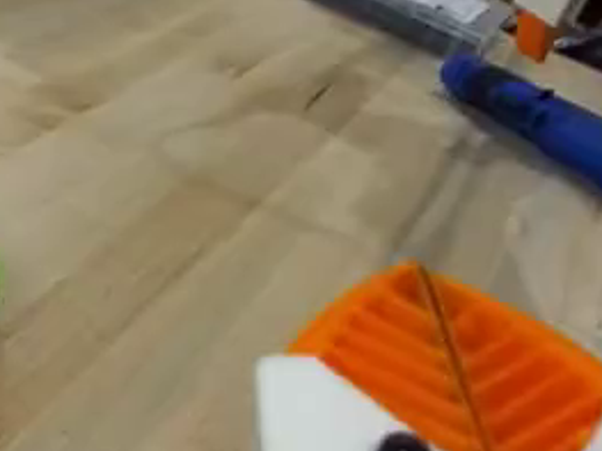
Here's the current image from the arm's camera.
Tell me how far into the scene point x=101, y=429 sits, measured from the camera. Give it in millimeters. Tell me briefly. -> About 343 millimeters.
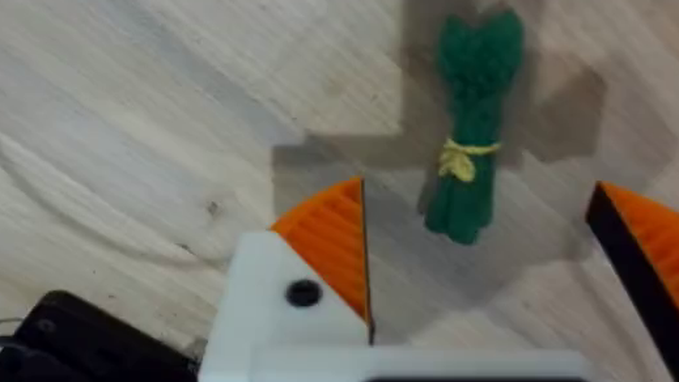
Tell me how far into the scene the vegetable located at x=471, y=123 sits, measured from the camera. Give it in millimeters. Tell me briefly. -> About 192 millimeters.
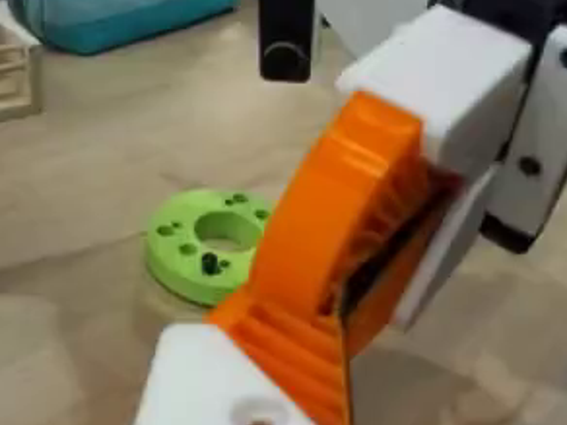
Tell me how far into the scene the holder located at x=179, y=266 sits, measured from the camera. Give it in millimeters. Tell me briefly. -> About 381 millimeters.
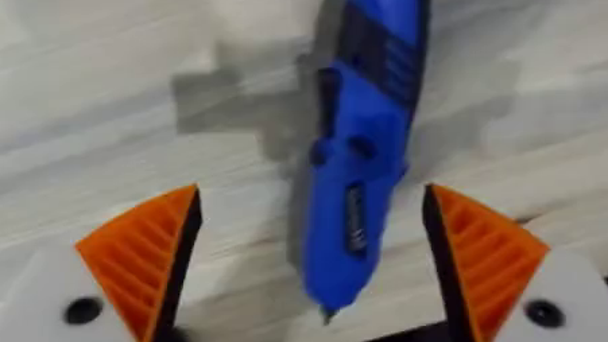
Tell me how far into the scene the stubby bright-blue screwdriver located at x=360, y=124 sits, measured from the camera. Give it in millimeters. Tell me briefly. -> About 248 millimeters.
